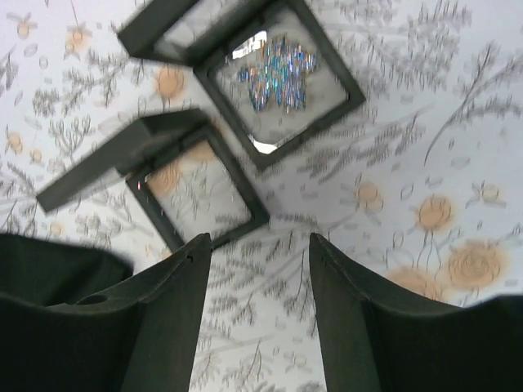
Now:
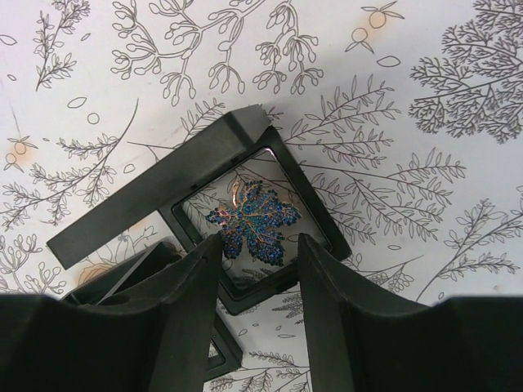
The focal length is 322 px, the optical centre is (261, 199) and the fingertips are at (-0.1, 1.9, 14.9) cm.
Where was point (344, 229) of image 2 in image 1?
[360, 86]
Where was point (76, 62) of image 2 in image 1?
out of view
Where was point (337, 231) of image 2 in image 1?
[354, 83]
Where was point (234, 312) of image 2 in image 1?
[262, 167]
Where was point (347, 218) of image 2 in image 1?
[363, 76]
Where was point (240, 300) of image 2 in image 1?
[267, 157]
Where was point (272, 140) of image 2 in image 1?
[296, 2]
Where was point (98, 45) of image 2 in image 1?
out of view
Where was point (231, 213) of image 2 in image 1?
[259, 69]
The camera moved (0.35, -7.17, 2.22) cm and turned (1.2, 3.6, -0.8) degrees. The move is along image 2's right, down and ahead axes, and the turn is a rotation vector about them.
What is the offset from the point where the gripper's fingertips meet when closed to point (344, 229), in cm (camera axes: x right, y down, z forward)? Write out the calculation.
Same point in image 1: (360, 86)
Lens distortion: small
Without the rotation = (360, 86) rotated by (-1.2, -3.6, 0.8) degrees = (339, 97)
Parallax in y = 97 − 229 = -132 px
Pixels from centre = 97 − 199 = -102 px
Depth = (focal length × move down − pixels from centre × move ahead) / parallax = (322 × (-7.17) − (-102) × 2.22) / (-132) = (-2308.74 − (-226.44)) / (-132) = -2082.3 / (-132) = 15.8 cm
Right of the camera = (x − centre x) × depth / focal length = (344 − 261) × 15.8 / 322 = 4.1 cm
Down from the camera = (y − centre y) × depth / focal length = (229 − 199) × 15.8 / 322 = 1.5 cm
From the fingertips = (right, down, depth) − fingertips = (4.1, 1.5, 15.8) − (-0.1, 1.9, 14.9) = (4.2, -0.4, 0.9) cm
Between the fingers? maybe
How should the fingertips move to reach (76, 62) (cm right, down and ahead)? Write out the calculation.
Same point in image 1: out of view, so can't triangulate
Depth by eye ≈ 15.5 cm
Right of the camera ≈ -9.1 cm
Down from the camera ≈ -6.7 cm
From the fingertips = (right, down, depth) − fingertips = (-9.1, -6.7, 15.5) − (-0.1, 1.9, 14.9) = (-9.0, -8.6, 0.6) cm
Between the fingers? no
